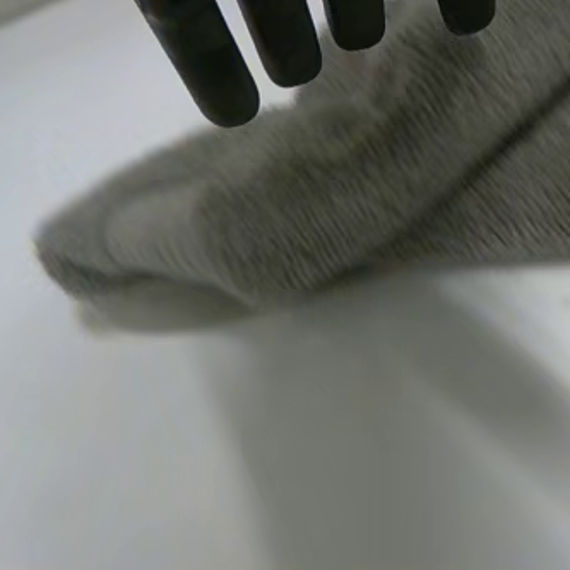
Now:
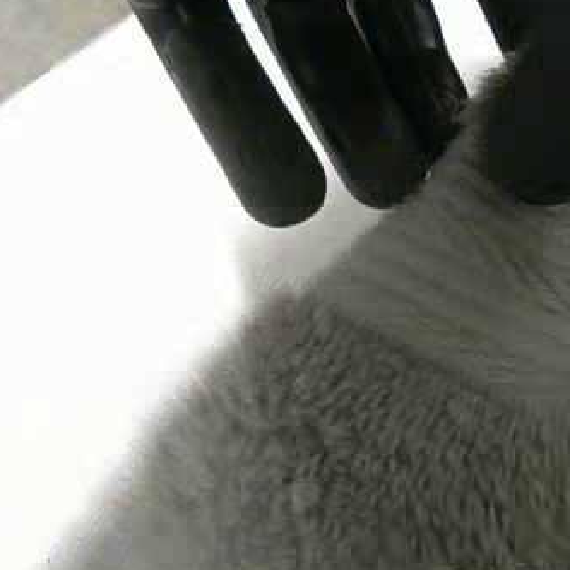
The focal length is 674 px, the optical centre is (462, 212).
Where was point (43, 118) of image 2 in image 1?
out of view
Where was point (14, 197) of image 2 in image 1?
out of view
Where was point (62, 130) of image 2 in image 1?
out of view
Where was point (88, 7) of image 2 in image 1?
out of view
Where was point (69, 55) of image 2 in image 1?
out of view
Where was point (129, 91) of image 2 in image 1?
out of view
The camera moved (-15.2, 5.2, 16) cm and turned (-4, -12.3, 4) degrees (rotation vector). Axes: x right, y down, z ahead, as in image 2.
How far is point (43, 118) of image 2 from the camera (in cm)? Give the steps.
Same point in image 1: out of view, so can't triangulate
Estimated depth ≈ 40.0 cm
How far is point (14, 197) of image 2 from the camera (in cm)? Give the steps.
Same point in image 1: out of view, so can't triangulate
Estimated depth ≈ 33.0 cm
